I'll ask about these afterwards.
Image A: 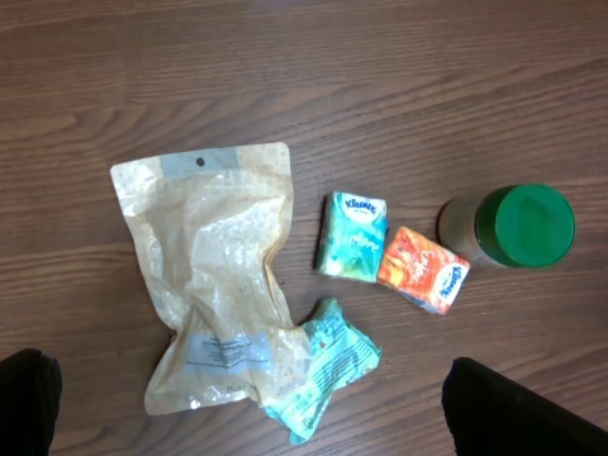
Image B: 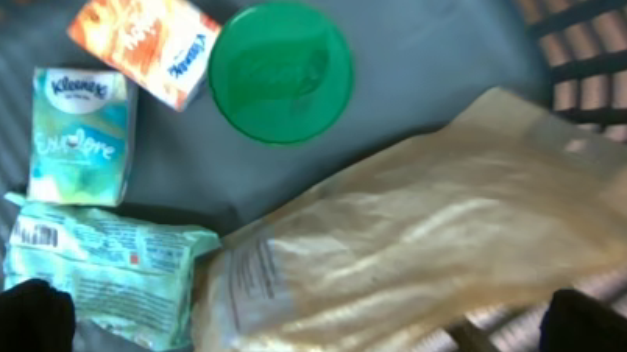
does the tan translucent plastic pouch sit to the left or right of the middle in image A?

Left.

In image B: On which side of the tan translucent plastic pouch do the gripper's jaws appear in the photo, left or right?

Left.

